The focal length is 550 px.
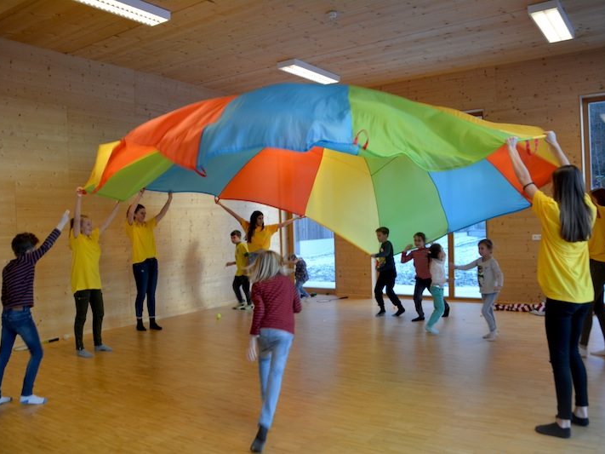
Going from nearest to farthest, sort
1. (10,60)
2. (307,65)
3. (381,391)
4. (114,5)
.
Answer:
(381,391), (114,5), (10,60), (307,65)

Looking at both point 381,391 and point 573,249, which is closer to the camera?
point 573,249

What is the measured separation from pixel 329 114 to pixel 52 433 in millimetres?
2749

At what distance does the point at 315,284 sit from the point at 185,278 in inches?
117

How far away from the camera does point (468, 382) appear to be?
176 inches

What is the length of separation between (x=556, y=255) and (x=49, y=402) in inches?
149

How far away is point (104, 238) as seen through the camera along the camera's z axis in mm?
7197

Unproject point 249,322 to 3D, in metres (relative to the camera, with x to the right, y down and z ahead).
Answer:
(-0.71, 1.29, 7.40)

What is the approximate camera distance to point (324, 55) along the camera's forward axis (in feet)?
24.1

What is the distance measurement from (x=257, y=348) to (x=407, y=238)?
2029 millimetres

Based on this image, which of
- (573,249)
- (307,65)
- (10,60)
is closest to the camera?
(573,249)

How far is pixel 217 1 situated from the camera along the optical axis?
5438 mm

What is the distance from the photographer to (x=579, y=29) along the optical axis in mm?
6731

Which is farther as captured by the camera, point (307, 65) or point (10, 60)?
point (307, 65)

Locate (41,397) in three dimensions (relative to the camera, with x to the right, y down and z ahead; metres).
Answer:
(-2.07, 1.35, 4.32)

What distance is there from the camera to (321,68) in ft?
26.1

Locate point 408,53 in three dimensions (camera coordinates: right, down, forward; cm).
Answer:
(143, -236, 752)

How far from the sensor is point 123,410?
4.04 m

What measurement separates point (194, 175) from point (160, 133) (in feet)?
4.99

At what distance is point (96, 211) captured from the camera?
279 inches

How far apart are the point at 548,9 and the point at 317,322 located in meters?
4.49

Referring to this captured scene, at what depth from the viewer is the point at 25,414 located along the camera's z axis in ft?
13.1

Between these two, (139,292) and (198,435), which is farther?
(139,292)
